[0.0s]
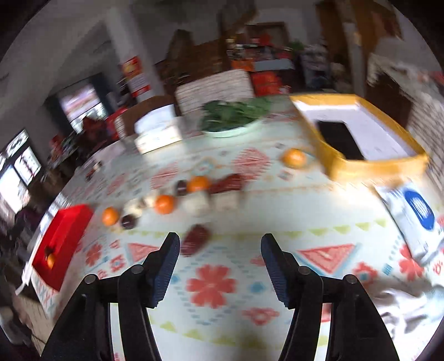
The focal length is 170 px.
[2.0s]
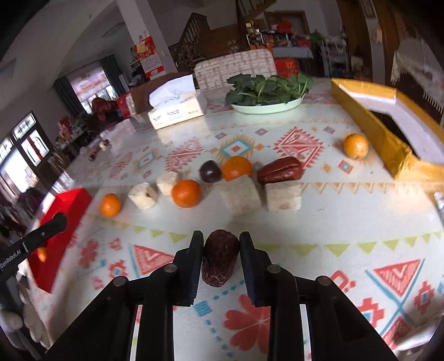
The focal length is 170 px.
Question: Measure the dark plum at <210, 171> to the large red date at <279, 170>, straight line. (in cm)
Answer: 7.9

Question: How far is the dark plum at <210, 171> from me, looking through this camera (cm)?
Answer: 19.6

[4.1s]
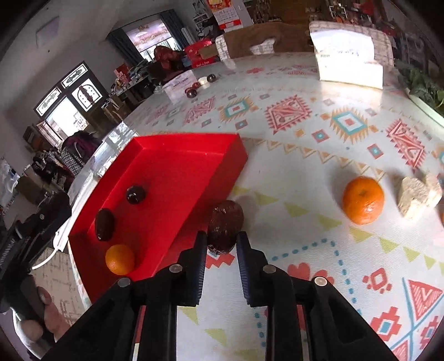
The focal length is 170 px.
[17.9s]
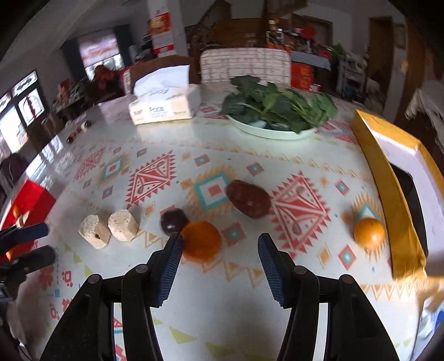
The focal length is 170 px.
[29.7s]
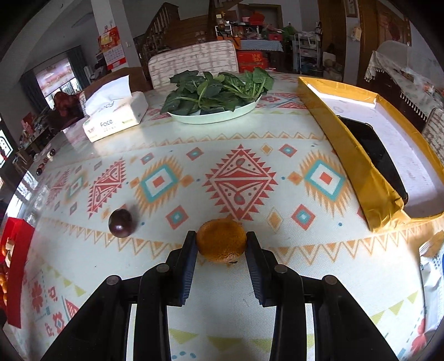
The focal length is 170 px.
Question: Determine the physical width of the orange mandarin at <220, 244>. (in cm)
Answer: 3.3

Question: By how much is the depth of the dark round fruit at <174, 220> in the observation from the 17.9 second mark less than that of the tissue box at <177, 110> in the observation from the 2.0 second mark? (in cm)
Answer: 23.1

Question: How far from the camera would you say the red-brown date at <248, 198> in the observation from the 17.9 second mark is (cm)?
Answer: 14.5

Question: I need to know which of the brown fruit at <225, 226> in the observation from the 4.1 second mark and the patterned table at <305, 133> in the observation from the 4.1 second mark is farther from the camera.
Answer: patterned table

